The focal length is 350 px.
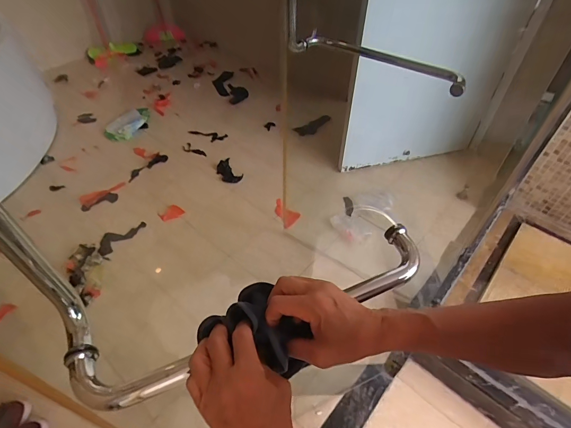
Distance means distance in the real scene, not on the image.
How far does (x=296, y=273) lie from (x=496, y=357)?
0.942m

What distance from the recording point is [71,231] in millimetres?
1293

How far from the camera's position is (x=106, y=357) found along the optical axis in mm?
1047

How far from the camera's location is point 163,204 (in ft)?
4.587

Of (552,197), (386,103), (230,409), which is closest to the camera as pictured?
(230,409)

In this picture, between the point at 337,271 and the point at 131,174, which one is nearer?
the point at 337,271

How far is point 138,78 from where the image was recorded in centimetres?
172.2

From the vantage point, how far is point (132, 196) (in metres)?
1.414

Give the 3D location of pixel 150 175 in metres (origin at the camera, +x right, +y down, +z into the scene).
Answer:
(-0.570, -0.163, 1.462)

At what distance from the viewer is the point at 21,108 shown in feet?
4.372

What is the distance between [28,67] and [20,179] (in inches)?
18.25

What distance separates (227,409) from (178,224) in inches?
44.81

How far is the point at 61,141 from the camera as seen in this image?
1.470 metres

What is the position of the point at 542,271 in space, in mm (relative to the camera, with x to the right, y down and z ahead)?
(846, 190, 1139)

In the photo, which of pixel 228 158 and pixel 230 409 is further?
pixel 228 158

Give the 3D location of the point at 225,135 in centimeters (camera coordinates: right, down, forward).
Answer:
(-27.2, -35.8, 156.9)

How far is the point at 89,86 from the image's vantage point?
169.2 centimetres

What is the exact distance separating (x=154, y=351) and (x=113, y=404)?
2.519 feet

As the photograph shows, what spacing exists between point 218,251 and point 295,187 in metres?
0.396

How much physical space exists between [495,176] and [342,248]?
1.996 ft

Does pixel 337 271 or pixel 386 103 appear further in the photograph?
pixel 337 271

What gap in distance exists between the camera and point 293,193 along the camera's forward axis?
1402 millimetres

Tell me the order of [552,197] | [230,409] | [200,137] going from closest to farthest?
1. [230,409]
2. [552,197]
3. [200,137]
